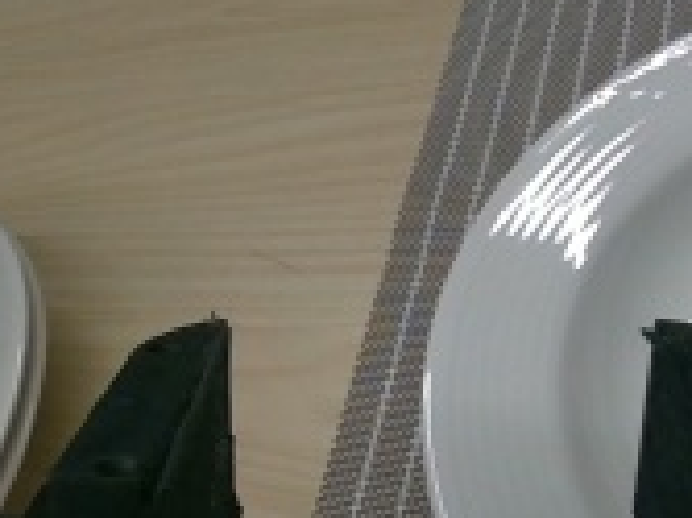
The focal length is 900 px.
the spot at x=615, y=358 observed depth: 21.8 cm
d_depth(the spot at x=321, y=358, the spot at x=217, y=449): 18.5 cm
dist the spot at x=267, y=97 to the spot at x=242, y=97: 1.2 cm
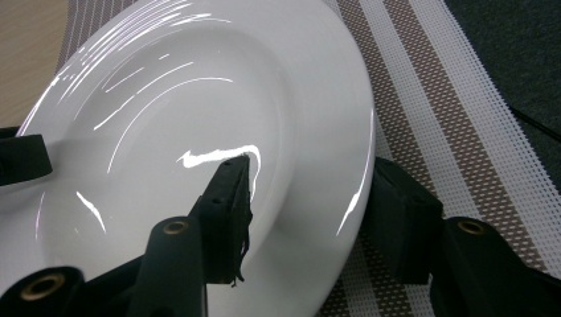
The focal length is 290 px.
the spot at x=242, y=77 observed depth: 15.8 cm
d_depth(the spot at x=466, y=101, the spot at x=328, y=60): 2.8 cm
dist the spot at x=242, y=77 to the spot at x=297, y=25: 5.3 cm
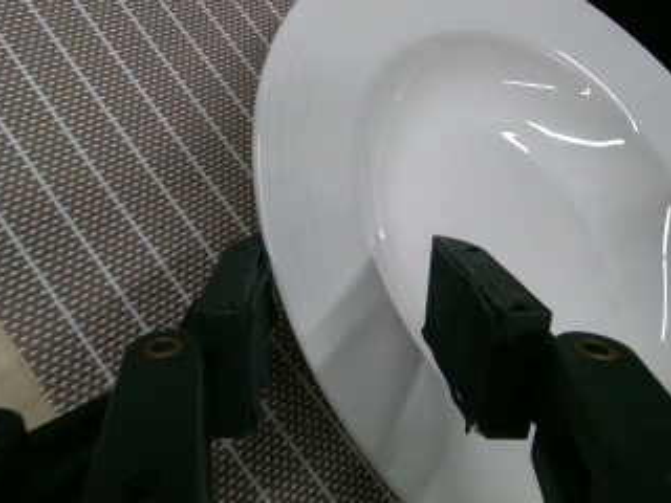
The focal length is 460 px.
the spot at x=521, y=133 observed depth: 18.6 cm
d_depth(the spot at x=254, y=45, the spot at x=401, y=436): 7.6 cm
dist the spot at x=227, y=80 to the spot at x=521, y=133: 11.6 cm
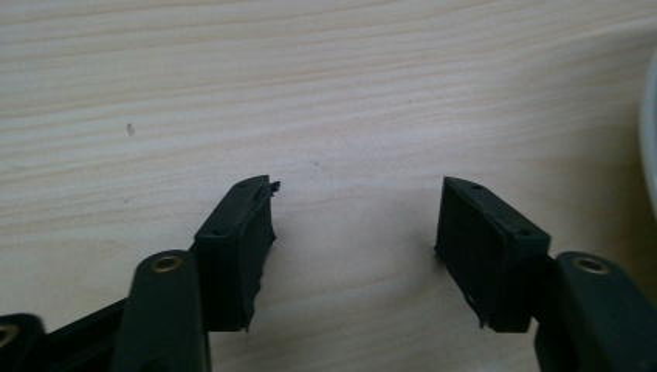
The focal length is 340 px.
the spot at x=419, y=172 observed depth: 12.2 cm
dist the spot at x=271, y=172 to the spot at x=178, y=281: 6.4 cm
